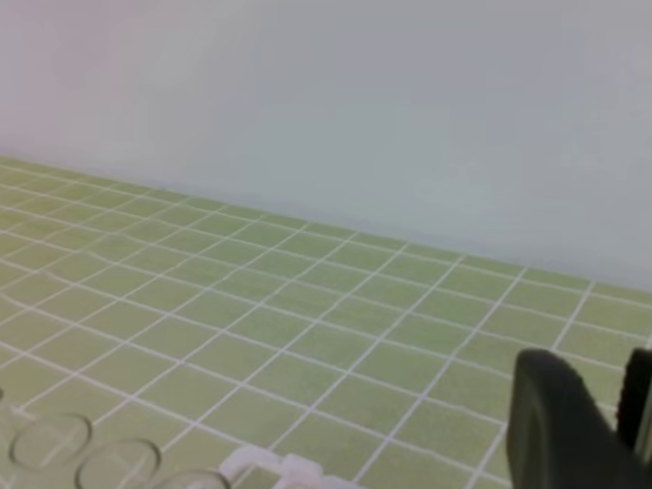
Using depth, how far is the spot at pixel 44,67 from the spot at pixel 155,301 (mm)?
about 378 millimeters
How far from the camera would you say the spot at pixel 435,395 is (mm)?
about 392 millimeters
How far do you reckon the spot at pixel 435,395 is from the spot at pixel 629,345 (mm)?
about 130 millimeters
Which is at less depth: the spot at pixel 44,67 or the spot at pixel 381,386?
the spot at pixel 381,386
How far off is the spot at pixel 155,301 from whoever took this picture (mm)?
about 505 millimeters
